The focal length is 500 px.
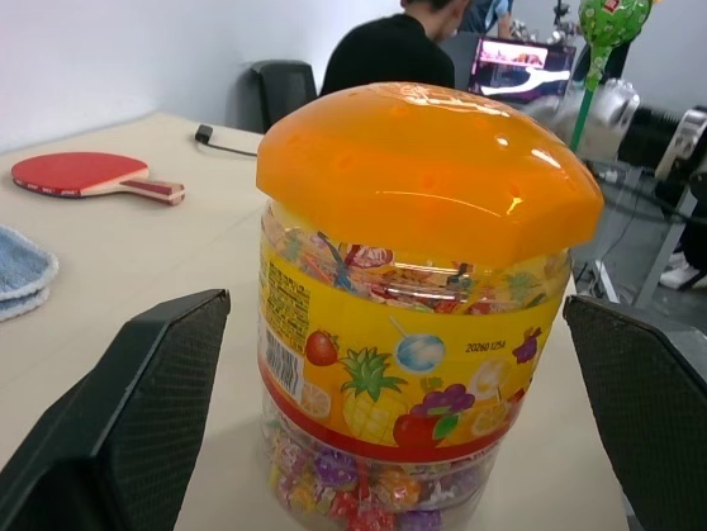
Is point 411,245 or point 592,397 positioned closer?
point 592,397

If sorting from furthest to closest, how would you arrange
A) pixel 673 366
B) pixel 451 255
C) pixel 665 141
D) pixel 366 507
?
pixel 665 141 → pixel 366 507 → pixel 451 255 → pixel 673 366

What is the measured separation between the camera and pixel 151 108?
89.0 cm

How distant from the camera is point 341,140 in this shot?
0.174m

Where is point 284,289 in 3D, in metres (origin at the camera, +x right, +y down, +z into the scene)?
(-0.025, 0.009, 0.185)

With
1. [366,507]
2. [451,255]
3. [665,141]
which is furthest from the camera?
[665,141]

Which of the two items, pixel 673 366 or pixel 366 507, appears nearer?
pixel 673 366

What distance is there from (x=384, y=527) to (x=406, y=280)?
13.6 cm

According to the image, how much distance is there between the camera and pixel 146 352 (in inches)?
2.69

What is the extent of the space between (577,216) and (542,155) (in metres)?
0.023

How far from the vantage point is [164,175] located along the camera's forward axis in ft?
2.150

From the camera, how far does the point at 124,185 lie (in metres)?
0.584

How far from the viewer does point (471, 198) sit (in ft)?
0.490

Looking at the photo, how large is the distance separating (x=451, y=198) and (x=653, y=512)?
3.89 inches

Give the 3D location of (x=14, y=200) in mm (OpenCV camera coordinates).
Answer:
(-359, -68, 532)

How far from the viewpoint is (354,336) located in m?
0.173

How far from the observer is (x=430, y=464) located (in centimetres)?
20.4

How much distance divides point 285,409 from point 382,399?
0.051 metres

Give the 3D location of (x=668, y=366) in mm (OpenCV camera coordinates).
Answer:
(44, 14, 68)

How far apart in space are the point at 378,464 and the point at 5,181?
0.572 meters

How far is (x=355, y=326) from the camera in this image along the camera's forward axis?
172mm

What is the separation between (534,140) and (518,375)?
0.293 feet

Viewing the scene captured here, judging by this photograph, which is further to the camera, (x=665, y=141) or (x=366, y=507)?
(x=665, y=141)
